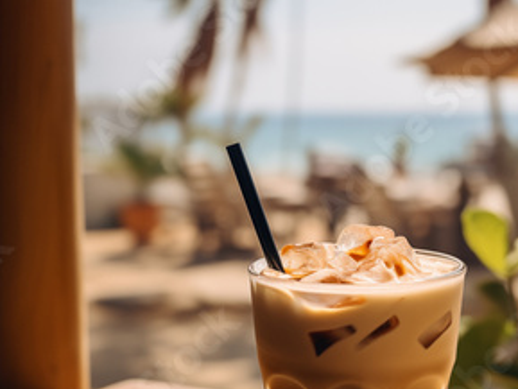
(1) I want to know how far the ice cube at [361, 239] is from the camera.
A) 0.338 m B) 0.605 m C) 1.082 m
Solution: B
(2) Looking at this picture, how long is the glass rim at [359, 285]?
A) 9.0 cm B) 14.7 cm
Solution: A
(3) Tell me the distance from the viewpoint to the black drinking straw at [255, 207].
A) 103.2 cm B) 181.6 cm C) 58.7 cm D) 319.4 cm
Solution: C
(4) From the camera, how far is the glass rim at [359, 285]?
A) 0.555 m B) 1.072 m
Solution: A
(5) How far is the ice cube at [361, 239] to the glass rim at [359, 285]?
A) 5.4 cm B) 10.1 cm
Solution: A
